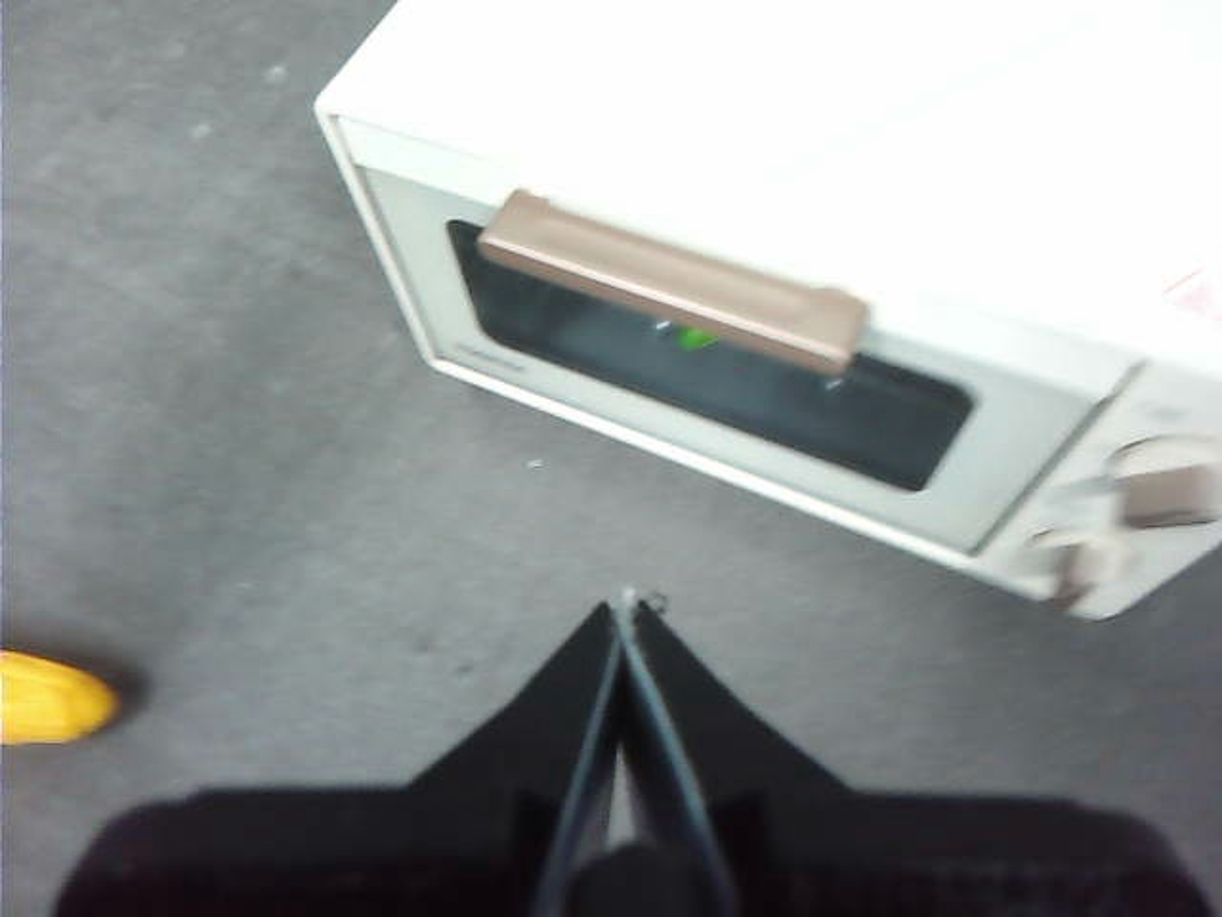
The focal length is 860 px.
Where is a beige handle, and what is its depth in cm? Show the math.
Position in the image: (808, 325)
Endpoints: (495, 219), (856, 339)
Size in pixels = √((856 - 495)² + (339 - 219)²) = 380 px
Physical size ≈ 12.9 cm
Distance = focal length × physical size / size in pixels = 860 × 12.9 / 380 = 29.2 cm
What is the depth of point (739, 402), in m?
0.375
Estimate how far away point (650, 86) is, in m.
0.307
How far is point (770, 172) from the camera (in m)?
0.286
